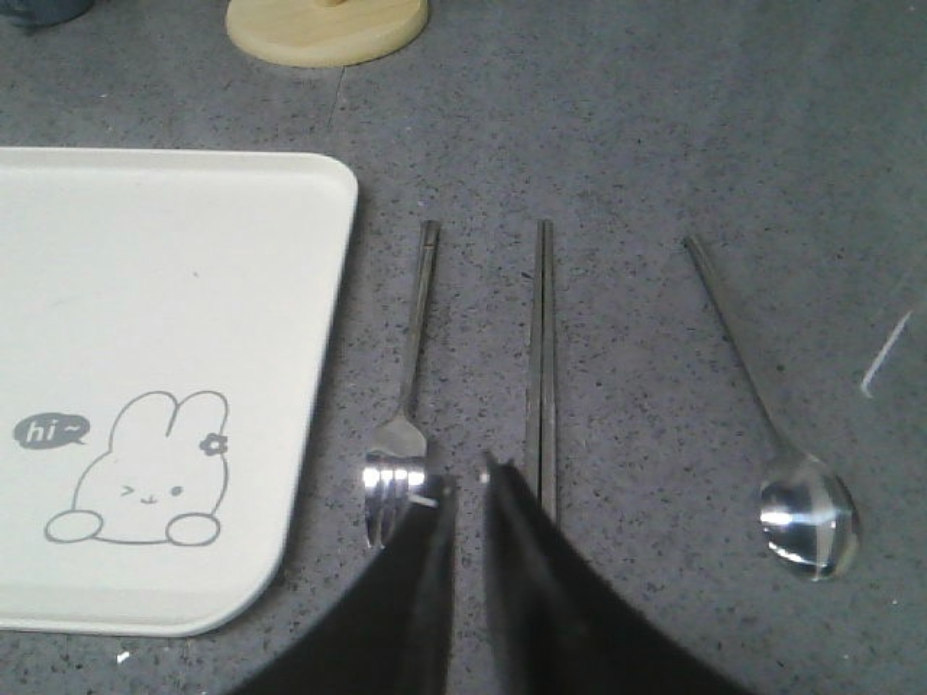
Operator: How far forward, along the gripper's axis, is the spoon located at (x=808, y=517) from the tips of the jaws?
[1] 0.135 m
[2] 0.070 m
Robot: 1
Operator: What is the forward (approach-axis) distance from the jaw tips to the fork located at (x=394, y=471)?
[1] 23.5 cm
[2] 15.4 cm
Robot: 2
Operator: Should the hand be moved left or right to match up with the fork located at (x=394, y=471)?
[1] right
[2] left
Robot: 2
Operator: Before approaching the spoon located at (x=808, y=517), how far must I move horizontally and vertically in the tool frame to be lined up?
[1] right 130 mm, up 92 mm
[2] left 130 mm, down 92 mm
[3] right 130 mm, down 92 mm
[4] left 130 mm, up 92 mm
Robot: 3
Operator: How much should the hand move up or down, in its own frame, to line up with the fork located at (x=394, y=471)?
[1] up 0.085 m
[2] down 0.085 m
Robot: 2
